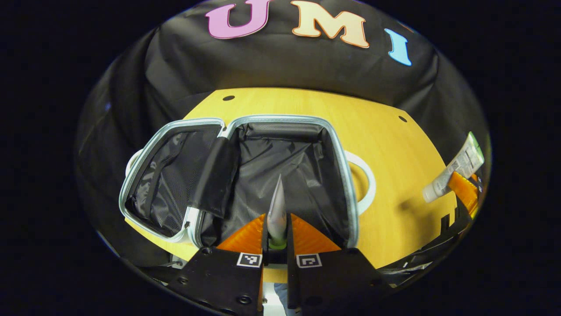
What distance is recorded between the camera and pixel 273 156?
0.991 feet

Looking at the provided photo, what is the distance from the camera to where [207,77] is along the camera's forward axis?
0.50 m

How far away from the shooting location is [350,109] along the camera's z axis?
470mm

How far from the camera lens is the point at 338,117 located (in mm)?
425

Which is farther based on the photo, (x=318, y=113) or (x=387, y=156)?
(x=318, y=113)

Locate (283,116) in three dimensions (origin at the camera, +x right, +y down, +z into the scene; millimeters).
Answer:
(7, -107, 292)

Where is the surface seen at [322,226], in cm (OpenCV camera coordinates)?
(6.9, 12.3, 20.1)

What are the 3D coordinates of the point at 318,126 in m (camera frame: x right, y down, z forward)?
(0.085, -0.086, 0.293)

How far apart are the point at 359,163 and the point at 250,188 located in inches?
8.81

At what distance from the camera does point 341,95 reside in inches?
21.90

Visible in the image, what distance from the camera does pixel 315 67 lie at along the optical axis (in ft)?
1.50

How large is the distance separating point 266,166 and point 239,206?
0.11 m

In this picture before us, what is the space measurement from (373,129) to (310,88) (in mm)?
351

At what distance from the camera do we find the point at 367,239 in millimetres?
183

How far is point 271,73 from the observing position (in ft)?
1.64

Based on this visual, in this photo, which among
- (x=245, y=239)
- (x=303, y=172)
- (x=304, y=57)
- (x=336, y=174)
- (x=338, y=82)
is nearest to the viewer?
(x=245, y=239)

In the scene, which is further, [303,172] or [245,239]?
[303,172]

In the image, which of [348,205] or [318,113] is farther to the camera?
[318,113]

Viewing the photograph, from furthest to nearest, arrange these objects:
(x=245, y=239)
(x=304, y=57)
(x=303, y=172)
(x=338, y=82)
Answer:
1. (x=338, y=82)
2. (x=304, y=57)
3. (x=303, y=172)
4. (x=245, y=239)

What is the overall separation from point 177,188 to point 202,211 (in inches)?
4.21

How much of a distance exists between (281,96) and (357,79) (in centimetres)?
38.2

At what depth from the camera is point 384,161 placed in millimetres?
304

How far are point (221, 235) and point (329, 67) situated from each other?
714 mm
